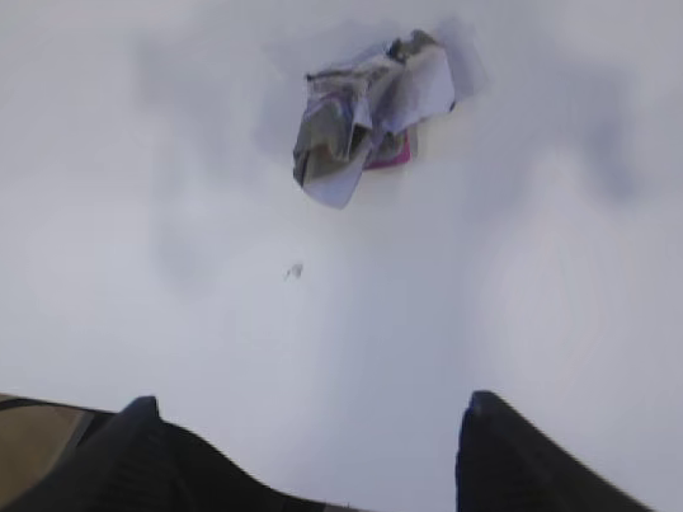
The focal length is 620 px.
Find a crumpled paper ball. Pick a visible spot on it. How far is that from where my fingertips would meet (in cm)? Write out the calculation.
Where the fingertips would meet: pixel (307, 411), depth ~ 12.1 cm
Crumpled paper ball: pixel (364, 113), depth ~ 18.2 cm
Ahead = object depth - fingertip depth = 18.2 - 12.1 = 6.1 cm
Right of the fingertips ~ 1.6 cm
Down from the fingertips ~ -7.4 cm
Distance = sqrt(ahead**2 + right**2 + down**2) = sqrt(6.1**2 + 1.6**2 + (-7.4)**2) = 9.7 cm
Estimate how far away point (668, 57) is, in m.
0.185
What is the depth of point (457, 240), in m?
0.215
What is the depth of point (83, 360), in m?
0.271
